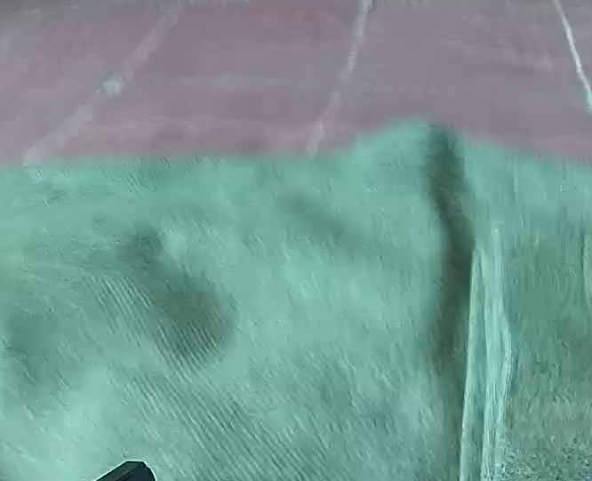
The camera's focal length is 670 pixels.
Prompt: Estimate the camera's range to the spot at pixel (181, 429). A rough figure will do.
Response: 183 millimetres

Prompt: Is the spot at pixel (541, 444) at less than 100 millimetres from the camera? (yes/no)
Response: No

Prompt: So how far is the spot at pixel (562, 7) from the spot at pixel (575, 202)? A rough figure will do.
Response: 332 millimetres

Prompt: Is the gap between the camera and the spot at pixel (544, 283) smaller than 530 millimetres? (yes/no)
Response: Yes

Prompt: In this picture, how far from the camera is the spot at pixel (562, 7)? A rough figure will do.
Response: 507 millimetres

